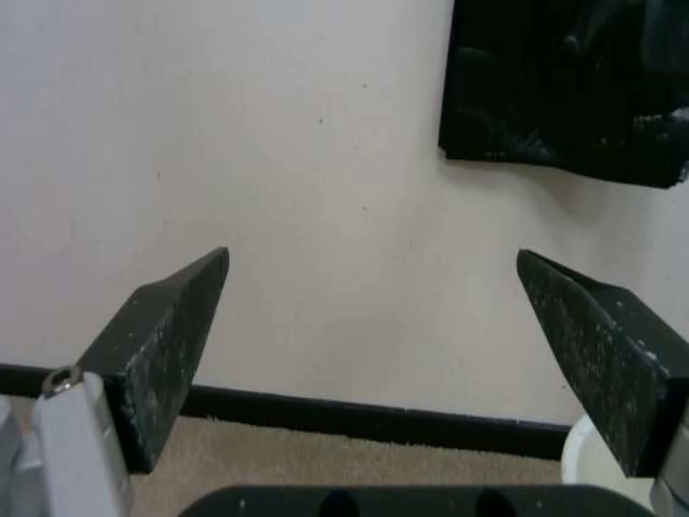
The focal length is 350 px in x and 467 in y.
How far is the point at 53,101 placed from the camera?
0.536m

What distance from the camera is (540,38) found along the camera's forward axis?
1.373 ft

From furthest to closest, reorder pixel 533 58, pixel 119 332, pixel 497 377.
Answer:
pixel 497 377
pixel 533 58
pixel 119 332

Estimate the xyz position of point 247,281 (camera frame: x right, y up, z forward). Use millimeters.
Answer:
(-161, -25, 594)

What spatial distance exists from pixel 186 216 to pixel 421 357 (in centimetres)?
43.0

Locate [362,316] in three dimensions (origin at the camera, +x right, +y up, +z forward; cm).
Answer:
(3.4, -6.8, 59.5)

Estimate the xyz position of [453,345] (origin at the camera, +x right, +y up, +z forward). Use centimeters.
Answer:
(18.7, -10.5, 59.4)

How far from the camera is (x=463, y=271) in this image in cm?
55.5

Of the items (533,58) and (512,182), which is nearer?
(533,58)

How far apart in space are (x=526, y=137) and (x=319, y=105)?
0.281 metres

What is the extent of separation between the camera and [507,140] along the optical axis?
46.4cm

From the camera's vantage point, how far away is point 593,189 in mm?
502

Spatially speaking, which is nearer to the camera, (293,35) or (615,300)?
(615,300)

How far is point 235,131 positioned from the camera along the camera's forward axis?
525 mm

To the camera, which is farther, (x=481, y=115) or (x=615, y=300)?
(x=481, y=115)

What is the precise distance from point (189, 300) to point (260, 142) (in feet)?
1.507

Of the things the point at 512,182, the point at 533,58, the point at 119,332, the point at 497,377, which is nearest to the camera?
the point at 119,332

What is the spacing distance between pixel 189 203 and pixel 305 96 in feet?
0.750

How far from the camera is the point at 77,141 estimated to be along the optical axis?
0.550 metres

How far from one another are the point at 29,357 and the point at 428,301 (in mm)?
767

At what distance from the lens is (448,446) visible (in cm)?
64.0

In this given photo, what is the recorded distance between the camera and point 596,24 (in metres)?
0.399

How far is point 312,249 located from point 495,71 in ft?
1.049
